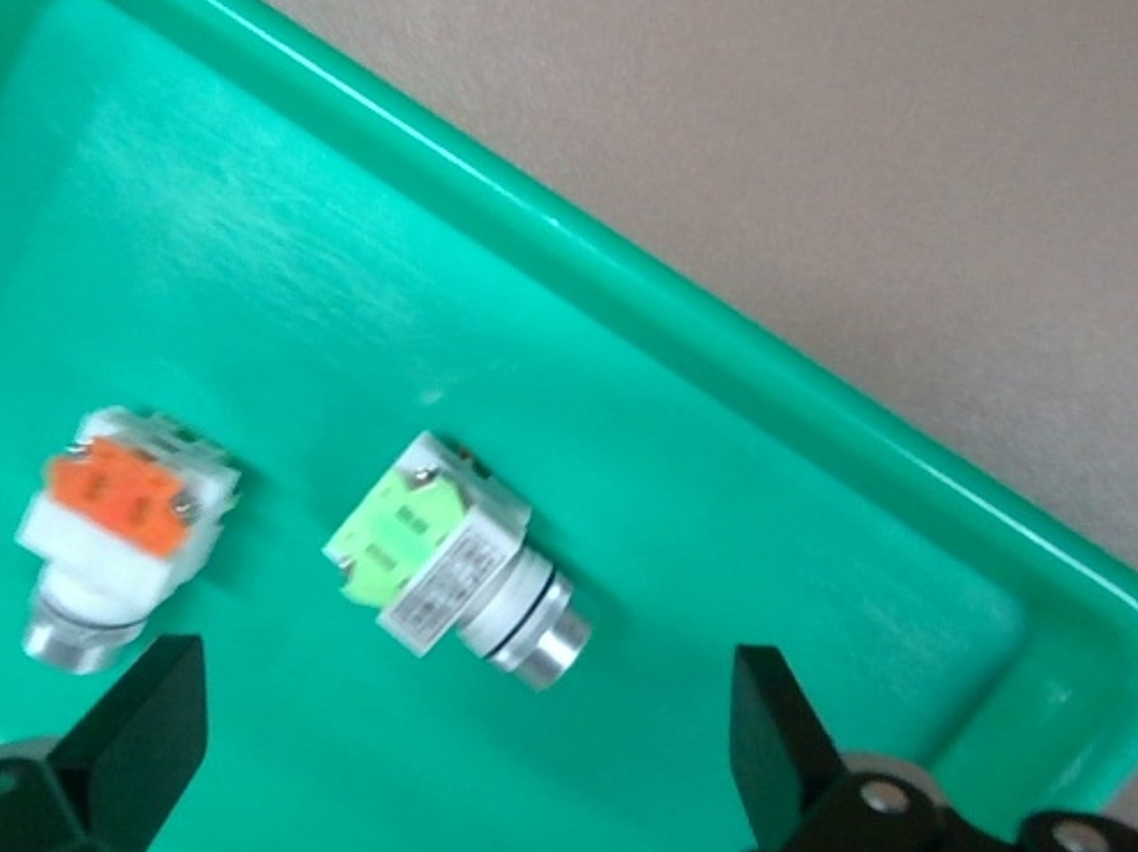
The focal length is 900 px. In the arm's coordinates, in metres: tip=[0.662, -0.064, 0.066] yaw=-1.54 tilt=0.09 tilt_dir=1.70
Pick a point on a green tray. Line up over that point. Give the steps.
Green tray: at (95, 185)
Going straight down, the gripper lands at: (497, 607)
Error right in the image ≈ -0.106 m
Error up in the image ≈ 0.101 m
Image right, in the arm's axes = (cos(yaw), sin(yaw)) = (cos(-1.54), sin(-1.54)) = (0.031, -1.000)
Image up, in the arm's axes = (-sin(yaw), cos(yaw)) = (1.000, 0.031)
Move = error right * image right + error up * image up = -0.106 * (0.031, -1.000) + 0.101 * (1.000, 0.031) = (0.098, 0.109) m
Goal = tip + move = (0.662, -0.064) + (0.098, 0.109) = (0.760, 0.045) m
Distance to move = sqrt(0.098^2 + 0.109^2) = 0.147 m
Lined up already (within 0.02 m)? 0.147 >= 0.02, so no
